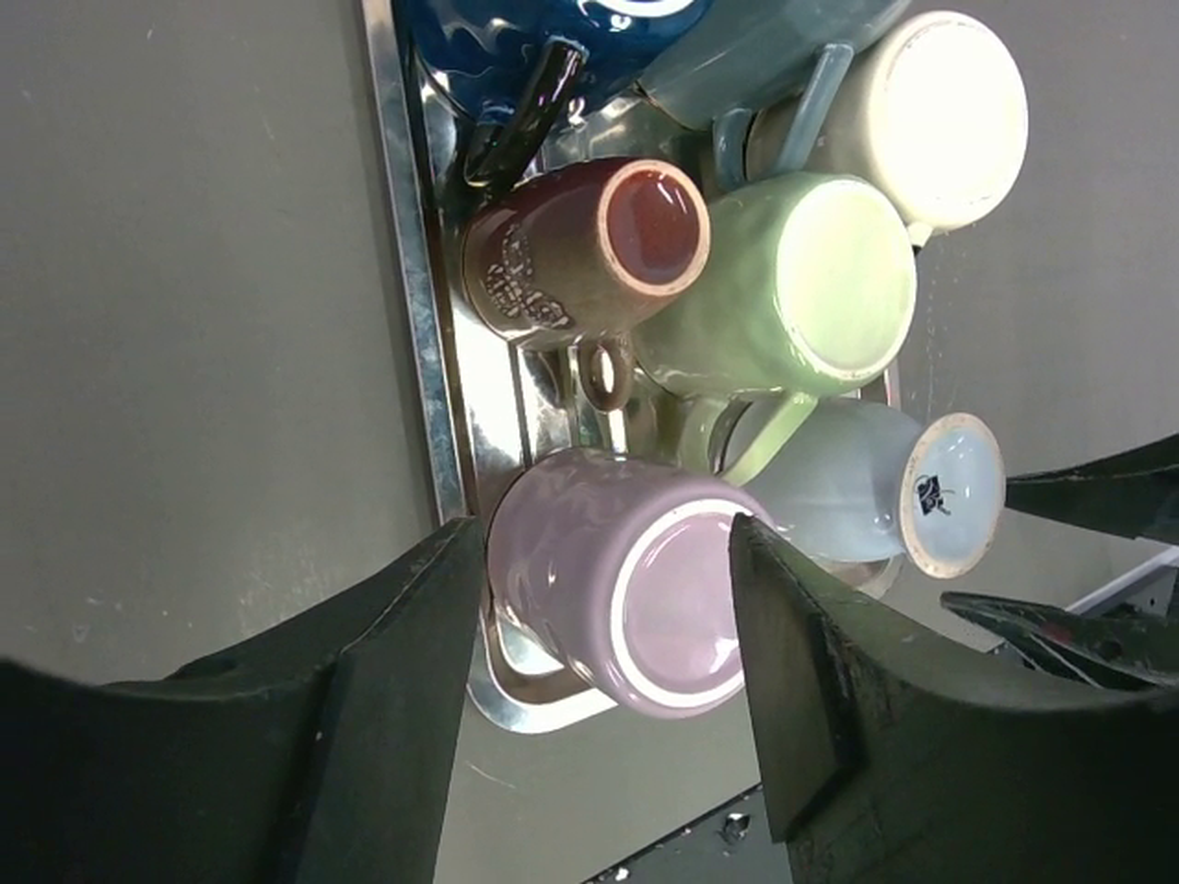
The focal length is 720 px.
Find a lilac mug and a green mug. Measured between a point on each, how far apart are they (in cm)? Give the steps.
Lilac mug: at (608, 544), depth ≈ 22.7 cm
Green mug: at (796, 314), depth ≈ 24.5 cm
Gap in the image plane ≈ 9.9 cm
Depth gap = 24.5 - 22.7 = 1.8 cm
Total distance = sqrt(gap in the image plane^2 + depth gap^2) = sqrt(9.9^2 + 1.8^2) = 10.1 cm
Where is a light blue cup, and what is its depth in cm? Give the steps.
Position in the image: (870, 487)
Edge pixels: (864, 560), (888, 407)
Span in the image = sqrt((888 - 864)^2 + (560 - 407)^2) = 155 px
Actual span ≈ 6.6 cm
Depth = focal length * actual span / span in the image = 720 * 6.6 / 155 = 30.7 cm
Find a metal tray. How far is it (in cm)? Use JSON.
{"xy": [501, 406], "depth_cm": 29.1}
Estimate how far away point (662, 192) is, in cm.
22.0
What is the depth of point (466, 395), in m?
0.28
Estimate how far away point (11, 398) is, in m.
0.22
